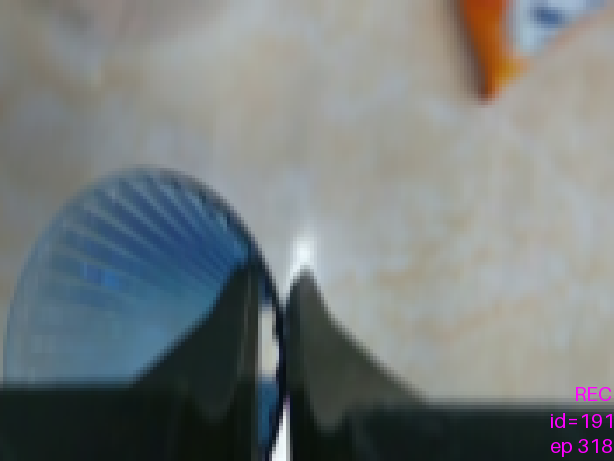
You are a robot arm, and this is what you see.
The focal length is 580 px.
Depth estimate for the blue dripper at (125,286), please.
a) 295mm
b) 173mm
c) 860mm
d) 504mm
b

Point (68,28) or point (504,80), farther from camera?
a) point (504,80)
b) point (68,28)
a

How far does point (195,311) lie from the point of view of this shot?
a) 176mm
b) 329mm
a

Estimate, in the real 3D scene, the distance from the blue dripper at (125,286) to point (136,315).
10mm

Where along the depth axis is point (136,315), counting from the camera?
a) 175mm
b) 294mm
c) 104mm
a

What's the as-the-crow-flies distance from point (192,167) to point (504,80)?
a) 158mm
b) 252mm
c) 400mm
a

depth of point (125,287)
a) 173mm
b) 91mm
a

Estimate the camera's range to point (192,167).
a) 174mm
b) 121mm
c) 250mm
c

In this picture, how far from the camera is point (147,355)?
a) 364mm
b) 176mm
b

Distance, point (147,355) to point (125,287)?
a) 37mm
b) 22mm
b

